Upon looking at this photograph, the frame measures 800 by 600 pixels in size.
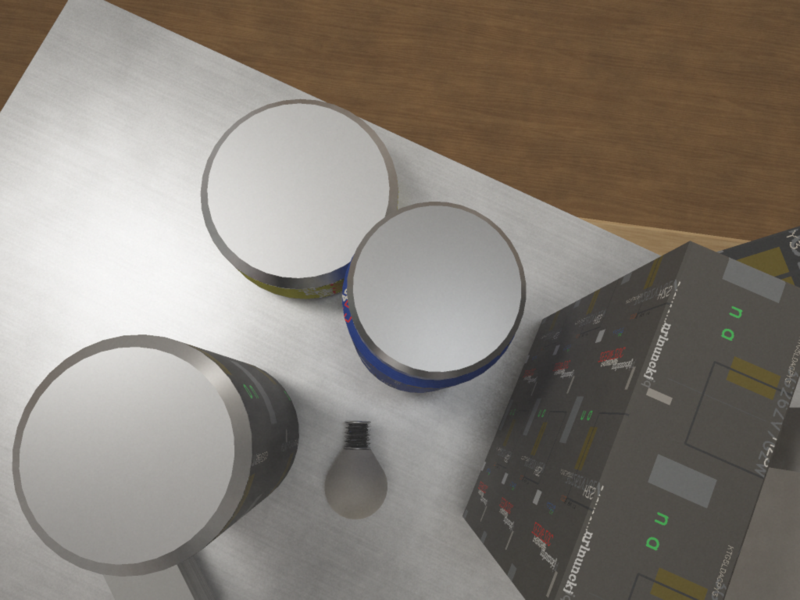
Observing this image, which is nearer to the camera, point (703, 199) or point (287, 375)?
point (287, 375)

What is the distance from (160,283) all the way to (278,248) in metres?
0.070

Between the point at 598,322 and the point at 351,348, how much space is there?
0.424 feet

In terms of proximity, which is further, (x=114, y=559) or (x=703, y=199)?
(x=703, y=199)

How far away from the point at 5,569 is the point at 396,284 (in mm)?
225

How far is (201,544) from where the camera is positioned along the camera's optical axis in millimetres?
185

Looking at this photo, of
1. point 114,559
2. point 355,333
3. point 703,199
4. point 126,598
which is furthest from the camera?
point 703,199

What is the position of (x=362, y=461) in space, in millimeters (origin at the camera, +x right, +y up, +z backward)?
(-16, -68, -284)

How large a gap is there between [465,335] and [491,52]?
1.021m

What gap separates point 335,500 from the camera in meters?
0.280

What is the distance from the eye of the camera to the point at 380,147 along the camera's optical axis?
293 mm

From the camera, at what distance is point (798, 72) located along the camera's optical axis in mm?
1139

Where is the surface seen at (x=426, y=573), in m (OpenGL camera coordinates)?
(0.012, -0.121, -0.299)

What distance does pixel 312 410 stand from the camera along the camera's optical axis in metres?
0.308

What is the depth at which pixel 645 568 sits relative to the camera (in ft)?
0.504

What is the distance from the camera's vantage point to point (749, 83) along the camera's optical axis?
113.3cm

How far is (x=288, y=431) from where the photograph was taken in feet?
0.878
